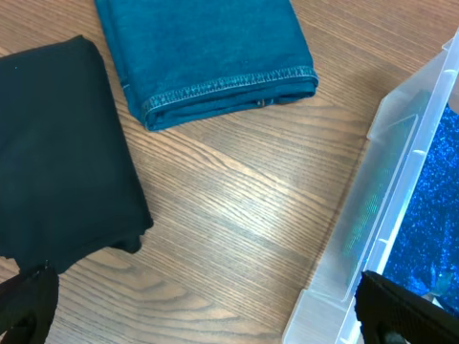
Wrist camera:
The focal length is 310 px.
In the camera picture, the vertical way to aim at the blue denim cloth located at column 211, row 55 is up.
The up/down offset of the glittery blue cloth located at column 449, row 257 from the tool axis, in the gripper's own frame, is 18 cm down.
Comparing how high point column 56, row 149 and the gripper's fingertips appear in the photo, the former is higher.
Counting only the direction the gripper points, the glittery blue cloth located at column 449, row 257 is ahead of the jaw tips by 21 cm.
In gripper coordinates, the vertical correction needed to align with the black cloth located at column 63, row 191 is 8 cm down.
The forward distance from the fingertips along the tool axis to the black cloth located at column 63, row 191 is 20 cm.
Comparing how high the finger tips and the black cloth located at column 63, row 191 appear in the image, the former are lower.
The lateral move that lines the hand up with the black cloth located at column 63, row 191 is 14 cm left.
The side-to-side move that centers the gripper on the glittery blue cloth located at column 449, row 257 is 29 cm right.
